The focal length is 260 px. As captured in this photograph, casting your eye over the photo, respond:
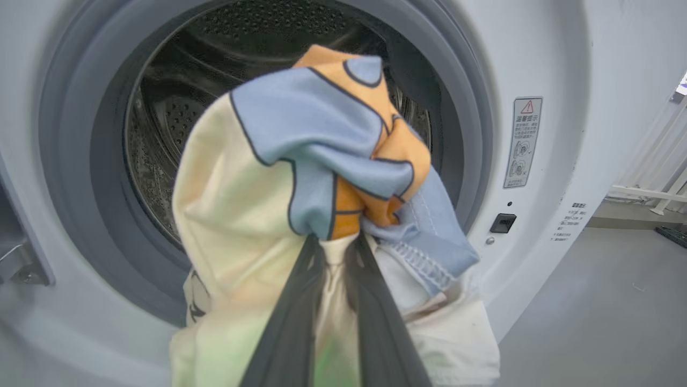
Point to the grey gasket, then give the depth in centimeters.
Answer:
(75, 162), 15.7 centimeters

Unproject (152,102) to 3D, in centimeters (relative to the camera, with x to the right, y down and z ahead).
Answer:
(-32.4, -14.3, 44.8)

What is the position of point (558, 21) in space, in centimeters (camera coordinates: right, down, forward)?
(14.5, -11.0, 16.8)

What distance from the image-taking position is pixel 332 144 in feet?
0.245

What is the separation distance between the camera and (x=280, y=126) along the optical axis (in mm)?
75

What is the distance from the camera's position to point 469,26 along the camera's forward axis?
0.539 ft

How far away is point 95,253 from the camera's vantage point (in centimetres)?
18.9

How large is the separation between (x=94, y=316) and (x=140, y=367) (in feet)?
0.258

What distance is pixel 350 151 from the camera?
7.6 centimetres

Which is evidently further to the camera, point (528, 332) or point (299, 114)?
point (528, 332)

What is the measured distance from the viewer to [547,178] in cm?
23.7

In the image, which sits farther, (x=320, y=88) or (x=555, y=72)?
(x=555, y=72)

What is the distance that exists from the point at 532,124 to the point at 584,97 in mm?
38

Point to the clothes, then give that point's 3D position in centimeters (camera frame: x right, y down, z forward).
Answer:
(301, 134), at (-1.1, -1.4, 7.4)

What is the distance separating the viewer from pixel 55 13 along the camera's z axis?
0.397 ft

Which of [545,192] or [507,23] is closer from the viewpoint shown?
[507,23]

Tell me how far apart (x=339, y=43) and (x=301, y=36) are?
6.3 centimetres

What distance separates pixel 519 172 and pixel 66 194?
344mm

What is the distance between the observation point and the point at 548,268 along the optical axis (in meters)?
0.287
